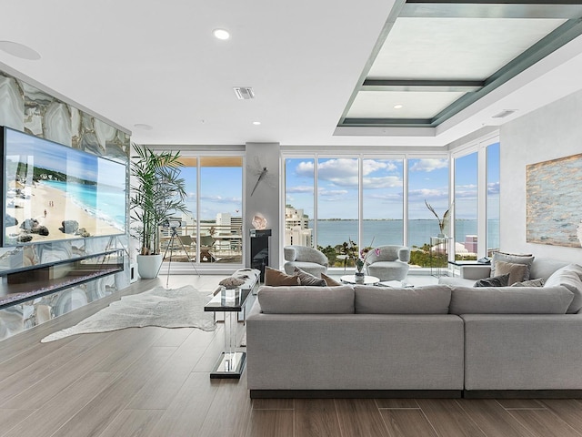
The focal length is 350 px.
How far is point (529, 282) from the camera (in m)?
2.771
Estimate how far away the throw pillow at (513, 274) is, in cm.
391.8
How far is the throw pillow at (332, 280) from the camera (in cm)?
294.6
